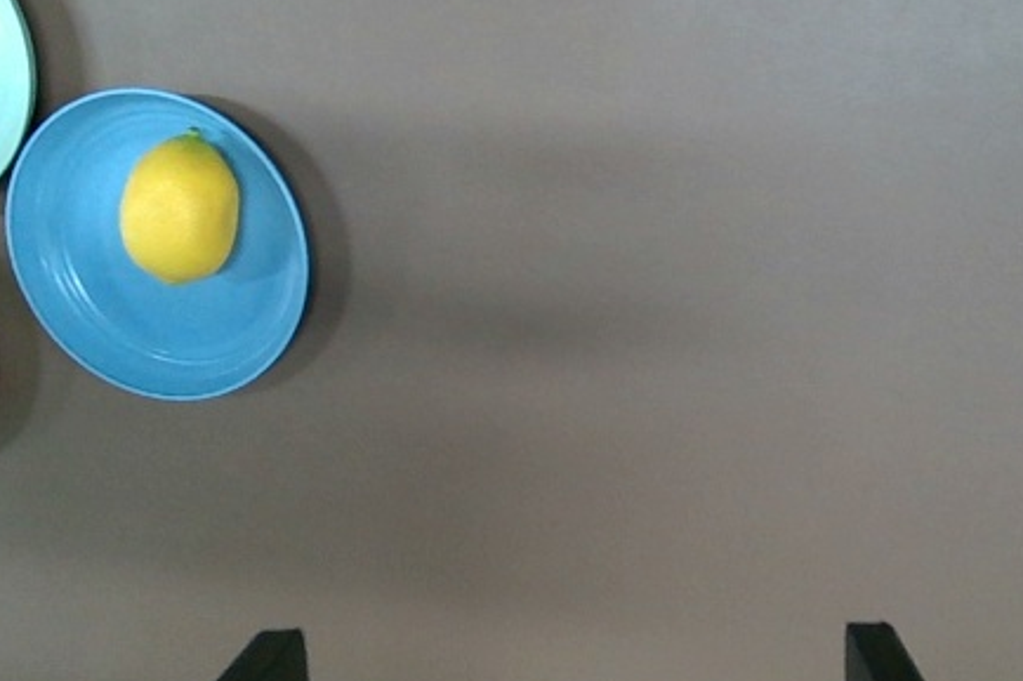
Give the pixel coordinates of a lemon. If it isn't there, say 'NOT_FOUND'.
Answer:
(177, 206)
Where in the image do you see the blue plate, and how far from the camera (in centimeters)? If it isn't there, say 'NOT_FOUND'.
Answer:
(189, 335), 59 cm
